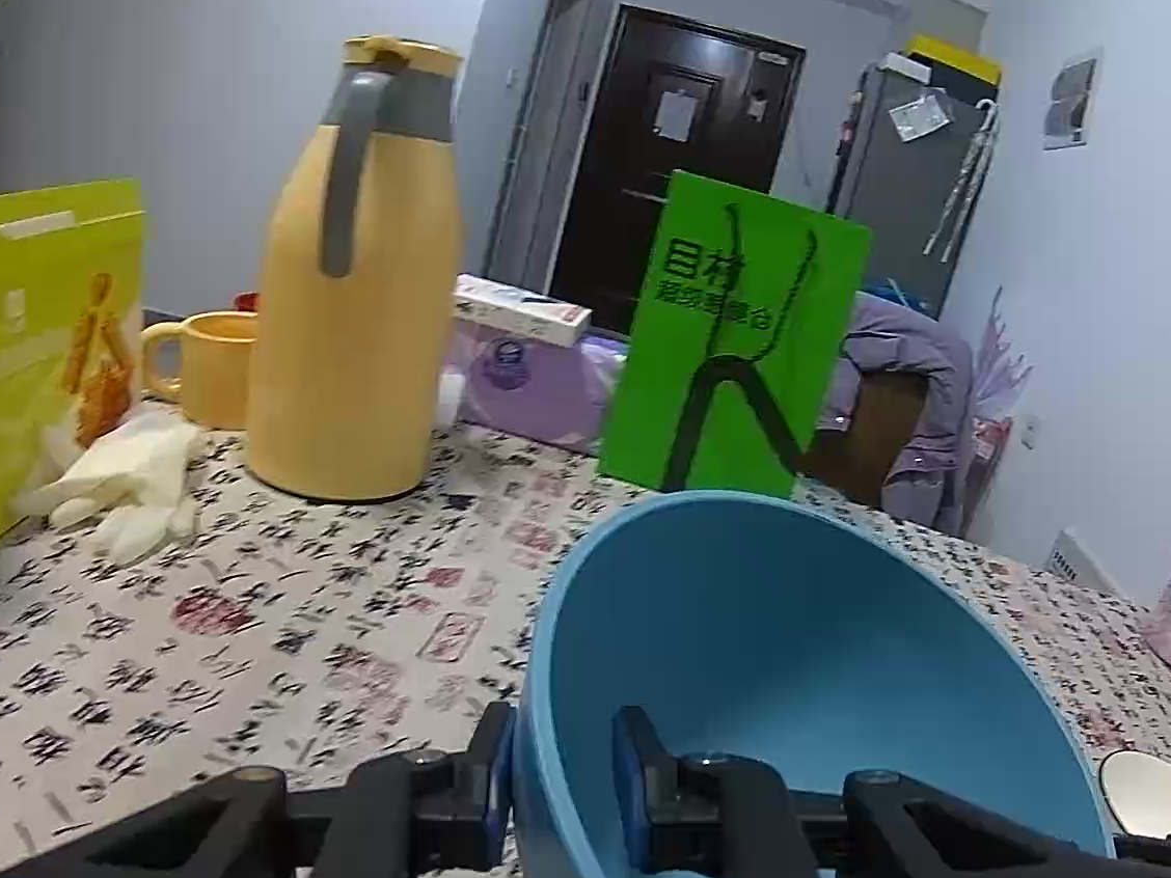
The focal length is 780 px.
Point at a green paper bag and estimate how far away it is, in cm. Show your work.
Pixel: (742, 311)
Endpoints: (634, 321), (830, 373)
Size in the image = √((830 - 634)² + (373 - 321)²) = 203 px
Real size ≈ 17.5 cm
Depth = focal length × real size / size in the image = 780 × 17.5 / 203 = 67.2 cm
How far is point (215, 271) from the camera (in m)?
2.953
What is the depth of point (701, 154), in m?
4.485
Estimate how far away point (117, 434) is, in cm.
46.7
